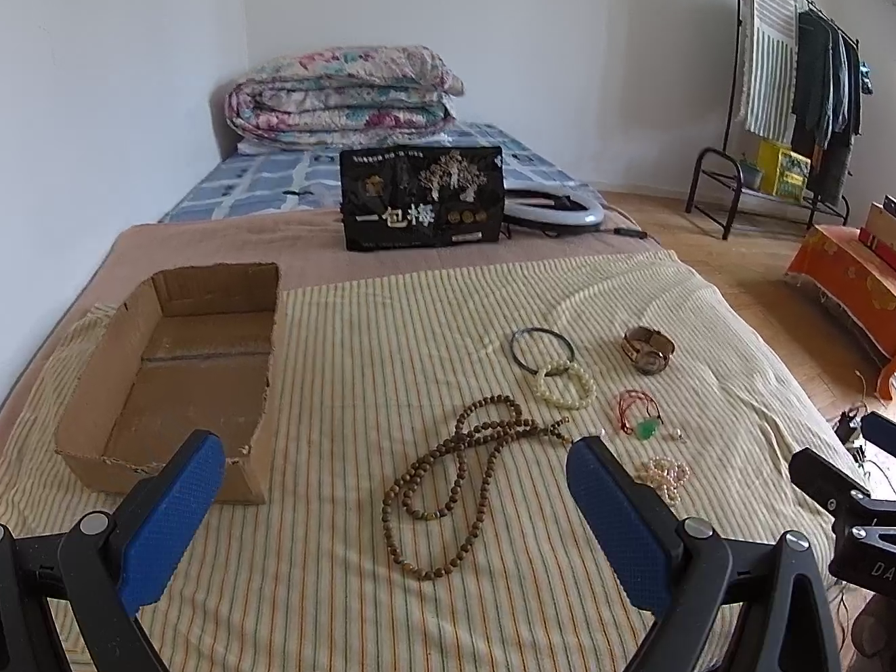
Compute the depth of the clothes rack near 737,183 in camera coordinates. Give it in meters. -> Depth: 1.339 meters.
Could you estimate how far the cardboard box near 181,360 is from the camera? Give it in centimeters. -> About 39.3 centimeters.
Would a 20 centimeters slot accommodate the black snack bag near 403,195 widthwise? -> Yes.
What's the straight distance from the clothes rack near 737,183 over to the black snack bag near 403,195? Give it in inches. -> Roughly 70.7 inches.
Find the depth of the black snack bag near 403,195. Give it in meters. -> The depth is 0.570 meters.
